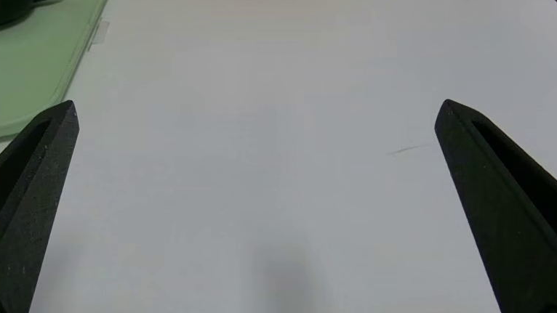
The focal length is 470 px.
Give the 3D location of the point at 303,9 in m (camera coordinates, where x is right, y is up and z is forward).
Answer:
(0.020, 0.124, 0.398)

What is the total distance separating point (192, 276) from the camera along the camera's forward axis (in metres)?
0.207

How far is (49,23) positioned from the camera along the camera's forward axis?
0.326 meters

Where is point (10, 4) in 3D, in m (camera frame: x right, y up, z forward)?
(-0.188, 0.107, 0.305)

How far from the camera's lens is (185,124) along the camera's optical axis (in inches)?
10.87

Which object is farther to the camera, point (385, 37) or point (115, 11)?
point (385, 37)

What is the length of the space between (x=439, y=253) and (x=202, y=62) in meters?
0.191

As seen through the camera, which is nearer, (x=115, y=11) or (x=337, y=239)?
(x=337, y=239)

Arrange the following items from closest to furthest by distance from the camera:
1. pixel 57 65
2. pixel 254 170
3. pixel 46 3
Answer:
pixel 254 170
pixel 57 65
pixel 46 3

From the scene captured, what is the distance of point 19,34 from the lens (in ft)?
1.021

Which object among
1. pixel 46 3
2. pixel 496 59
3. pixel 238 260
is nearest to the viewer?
pixel 238 260

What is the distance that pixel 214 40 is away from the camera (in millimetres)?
346

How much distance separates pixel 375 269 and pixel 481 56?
0.231 metres

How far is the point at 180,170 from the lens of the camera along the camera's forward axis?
0.250m

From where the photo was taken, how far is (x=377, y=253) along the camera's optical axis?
0.768 feet

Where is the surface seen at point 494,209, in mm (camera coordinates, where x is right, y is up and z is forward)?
(42, -10, 100)

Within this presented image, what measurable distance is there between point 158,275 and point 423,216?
0.450ft

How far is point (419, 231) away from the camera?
24.8 centimetres

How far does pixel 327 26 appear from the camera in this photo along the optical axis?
38.3cm

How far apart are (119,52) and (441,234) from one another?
232 mm

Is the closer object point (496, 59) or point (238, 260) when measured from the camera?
point (238, 260)

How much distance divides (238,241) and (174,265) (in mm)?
33

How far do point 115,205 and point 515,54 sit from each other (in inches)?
12.93
